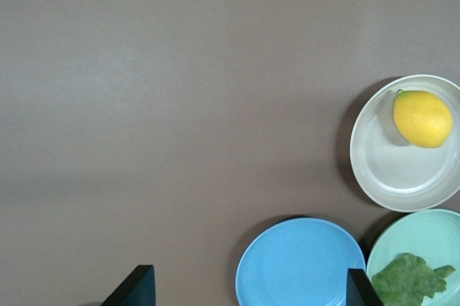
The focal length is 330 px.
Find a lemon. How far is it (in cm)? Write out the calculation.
Location: (423, 118)
Edges: (423, 91), (423, 147)
Size in the image = 147 - 91 = 56 px
True size ~ 7.4 cm
Depth = focal length * true size / size in the image = 330 * 7.4 / 56 = 43.6 cm
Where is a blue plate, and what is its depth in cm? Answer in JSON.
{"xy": [292, 270], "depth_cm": 50.1}
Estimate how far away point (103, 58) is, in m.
0.418
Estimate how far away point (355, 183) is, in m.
0.491
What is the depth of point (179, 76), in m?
0.433
